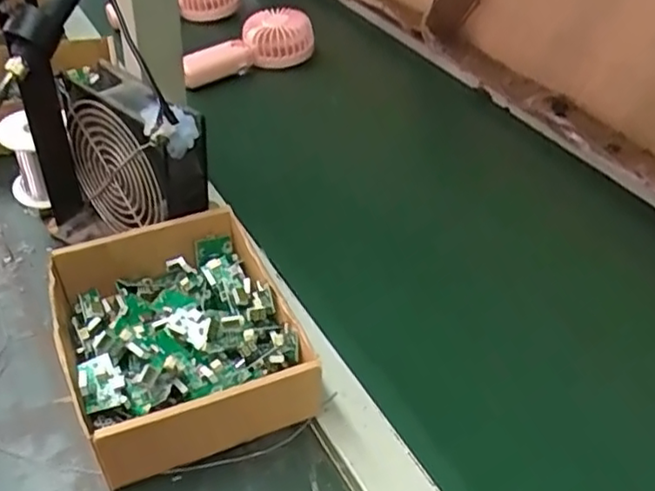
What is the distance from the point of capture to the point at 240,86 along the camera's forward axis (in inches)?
31.24

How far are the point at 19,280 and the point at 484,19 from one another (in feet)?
2.00

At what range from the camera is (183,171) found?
0.47 metres

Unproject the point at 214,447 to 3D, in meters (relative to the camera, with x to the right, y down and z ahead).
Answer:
(-0.067, 0.121, 0.380)

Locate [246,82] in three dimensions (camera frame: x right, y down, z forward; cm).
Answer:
(-9.9, -19.8, 79.7)

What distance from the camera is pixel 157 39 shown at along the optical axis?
0.53 metres

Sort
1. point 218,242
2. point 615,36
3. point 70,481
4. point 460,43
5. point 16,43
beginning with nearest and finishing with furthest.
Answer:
point 70,481
point 16,43
point 218,242
point 615,36
point 460,43

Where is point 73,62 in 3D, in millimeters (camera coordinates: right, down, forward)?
(-261, -188, 662)

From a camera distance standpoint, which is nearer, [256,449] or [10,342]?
[256,449]

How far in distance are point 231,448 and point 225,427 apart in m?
0.02

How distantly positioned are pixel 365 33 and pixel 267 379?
1.976ft

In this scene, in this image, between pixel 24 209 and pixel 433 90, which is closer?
pixel 24 209

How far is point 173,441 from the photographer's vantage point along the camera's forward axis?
35.8cm

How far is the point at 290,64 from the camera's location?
0.81 m

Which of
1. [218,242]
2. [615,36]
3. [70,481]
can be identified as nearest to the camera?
[70,481]

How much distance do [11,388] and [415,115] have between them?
0.55 meters

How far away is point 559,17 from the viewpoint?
769 mm

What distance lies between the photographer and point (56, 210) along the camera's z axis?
1.833 ft

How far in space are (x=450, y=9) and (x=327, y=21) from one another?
15.0 centimetres

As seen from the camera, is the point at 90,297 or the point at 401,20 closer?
the point at 90,297

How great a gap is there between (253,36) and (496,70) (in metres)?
0.29

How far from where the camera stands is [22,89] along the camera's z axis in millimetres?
445

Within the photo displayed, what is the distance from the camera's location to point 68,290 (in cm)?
46.0
